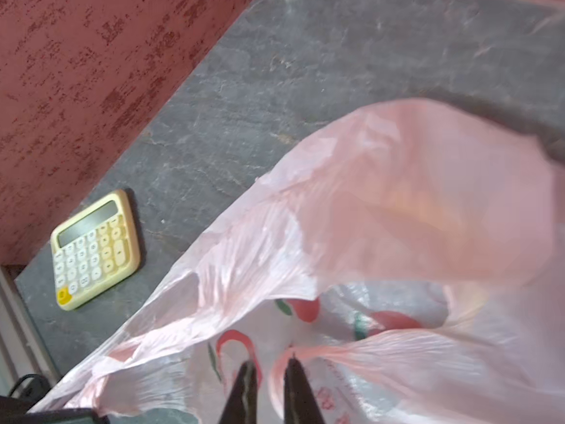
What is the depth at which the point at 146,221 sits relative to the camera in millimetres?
470

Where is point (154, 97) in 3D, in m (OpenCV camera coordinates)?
(-0.239, -0.198, 0.585)

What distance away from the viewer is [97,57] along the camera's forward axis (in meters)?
0.48

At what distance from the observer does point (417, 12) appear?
1.537ft

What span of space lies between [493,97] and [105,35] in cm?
53.3

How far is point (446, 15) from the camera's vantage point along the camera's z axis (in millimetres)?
452

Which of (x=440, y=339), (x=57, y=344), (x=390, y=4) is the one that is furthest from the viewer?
(x=390, y=4)

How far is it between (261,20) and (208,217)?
346 mm

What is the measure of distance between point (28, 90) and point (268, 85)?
0.34 metres

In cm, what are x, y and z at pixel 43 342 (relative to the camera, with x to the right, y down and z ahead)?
(-33.7, 17.0, 44.7)

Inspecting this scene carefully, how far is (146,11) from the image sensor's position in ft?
1.64

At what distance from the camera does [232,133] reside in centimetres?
48.4

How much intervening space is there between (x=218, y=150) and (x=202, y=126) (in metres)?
0.06

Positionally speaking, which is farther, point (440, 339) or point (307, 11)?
point (307, 11)

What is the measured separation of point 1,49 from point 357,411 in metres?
0.55

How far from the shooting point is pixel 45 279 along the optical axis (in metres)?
0.48

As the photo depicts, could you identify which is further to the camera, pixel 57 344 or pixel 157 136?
pixel 157 136

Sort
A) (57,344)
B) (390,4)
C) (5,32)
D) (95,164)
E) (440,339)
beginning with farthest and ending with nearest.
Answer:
(95,164), (390,4), (57,344), (5,32), (440,339)

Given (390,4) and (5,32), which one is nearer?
(5,32)

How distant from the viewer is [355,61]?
0.47m

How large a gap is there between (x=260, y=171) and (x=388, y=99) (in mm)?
188

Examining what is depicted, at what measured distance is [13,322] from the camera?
0.47 meters

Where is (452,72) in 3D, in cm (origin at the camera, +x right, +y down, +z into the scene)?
(21.2, -16.4, 41.7)
